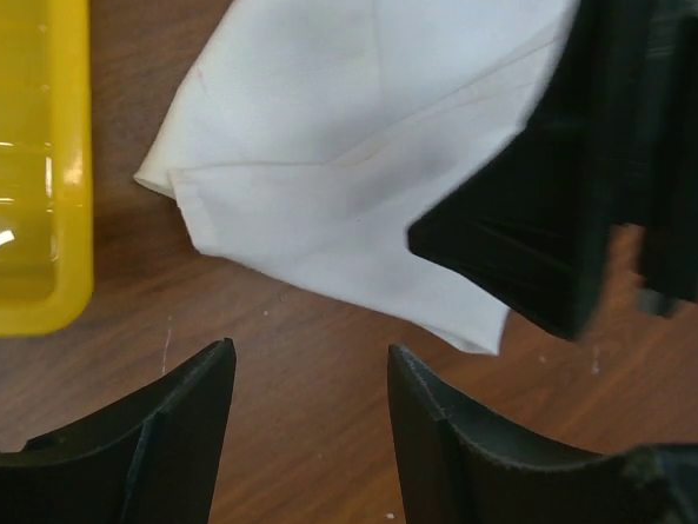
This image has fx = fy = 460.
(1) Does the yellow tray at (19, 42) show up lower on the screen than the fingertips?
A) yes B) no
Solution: B
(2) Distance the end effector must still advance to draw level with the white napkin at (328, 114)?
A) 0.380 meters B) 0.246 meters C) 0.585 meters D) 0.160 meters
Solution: D
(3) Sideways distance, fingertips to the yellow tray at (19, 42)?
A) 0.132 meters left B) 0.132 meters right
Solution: A
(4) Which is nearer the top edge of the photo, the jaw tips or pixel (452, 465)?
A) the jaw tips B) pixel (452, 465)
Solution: A
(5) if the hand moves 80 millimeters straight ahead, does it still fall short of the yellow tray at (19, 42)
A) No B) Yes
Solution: B
